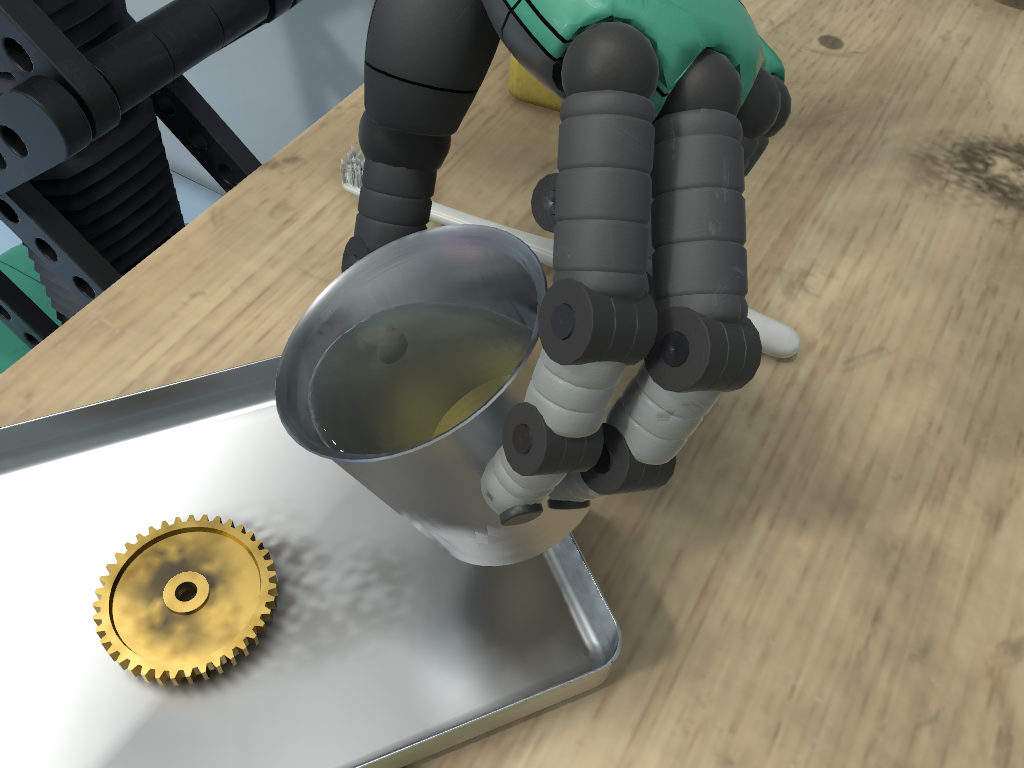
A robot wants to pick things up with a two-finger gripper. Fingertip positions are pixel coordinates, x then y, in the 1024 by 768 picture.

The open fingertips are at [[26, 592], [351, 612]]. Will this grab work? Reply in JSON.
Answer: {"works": true}

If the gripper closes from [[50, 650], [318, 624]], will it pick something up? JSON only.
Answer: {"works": true}

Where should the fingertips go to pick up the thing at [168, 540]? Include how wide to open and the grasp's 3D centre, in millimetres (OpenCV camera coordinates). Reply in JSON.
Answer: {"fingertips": [[59, 662], [306, 544]], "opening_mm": 70, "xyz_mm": [-90, 60, 255]}

